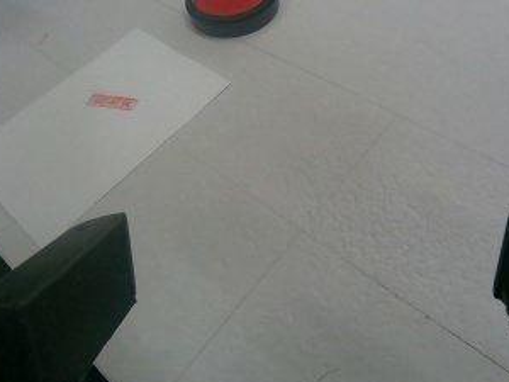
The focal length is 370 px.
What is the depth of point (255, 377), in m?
0.15
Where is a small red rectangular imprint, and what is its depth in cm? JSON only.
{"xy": [100, 101], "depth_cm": 24.6}
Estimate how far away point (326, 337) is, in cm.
16.0
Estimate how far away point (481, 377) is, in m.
0.15
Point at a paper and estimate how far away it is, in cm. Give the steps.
Pixel: (73, 143)
Edge pixels: (2, 202), (172, 51)
Size in the image = sqrt((172 - 2)**2 + (202 - 51)**2) = 227 px
Physical size ~ 14.6 cm
Distance from the camera = focal length * physical size / size in the image = 370 * 14.6 / 227 = 23.8 cm
